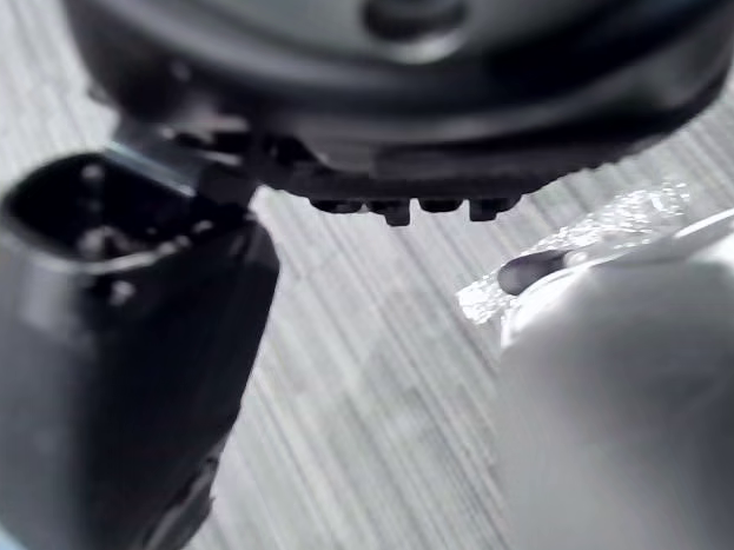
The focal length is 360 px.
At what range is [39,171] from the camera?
4.4 centimetres

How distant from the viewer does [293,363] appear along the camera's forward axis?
2.092 feet

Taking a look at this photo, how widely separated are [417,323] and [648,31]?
54.9 cm

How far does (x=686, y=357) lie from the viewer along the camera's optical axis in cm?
14.3

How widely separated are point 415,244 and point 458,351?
184mm

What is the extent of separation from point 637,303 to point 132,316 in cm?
19.1

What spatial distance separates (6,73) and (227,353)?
1.23 meters

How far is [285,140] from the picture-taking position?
4.5 cm

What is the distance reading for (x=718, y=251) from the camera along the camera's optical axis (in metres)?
0.15

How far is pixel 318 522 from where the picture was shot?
0.60 meters

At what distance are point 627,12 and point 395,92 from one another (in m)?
0.03

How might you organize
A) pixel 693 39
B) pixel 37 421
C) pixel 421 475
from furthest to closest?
1. pixel 421 475
2. pixel 37 421
3. pixel 693 39

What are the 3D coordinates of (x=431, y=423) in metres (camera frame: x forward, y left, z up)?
(0.556, -0.102, -0.235)

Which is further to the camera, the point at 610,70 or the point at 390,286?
the point at 390,286

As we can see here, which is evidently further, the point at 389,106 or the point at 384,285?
the point at 384,285

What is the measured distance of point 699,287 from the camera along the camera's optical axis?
149 mm

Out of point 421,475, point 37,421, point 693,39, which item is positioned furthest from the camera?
point 421,475

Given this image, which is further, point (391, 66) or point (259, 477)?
point (259, 477)

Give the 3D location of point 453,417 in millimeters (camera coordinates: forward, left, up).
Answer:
(546, -133, -222)

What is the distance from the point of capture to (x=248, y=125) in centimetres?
4.3

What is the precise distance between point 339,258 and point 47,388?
561 mm

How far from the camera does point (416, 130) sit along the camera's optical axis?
43 millimetres

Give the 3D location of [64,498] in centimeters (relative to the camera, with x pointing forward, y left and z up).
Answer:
(6.9, 5.9, -4.3)
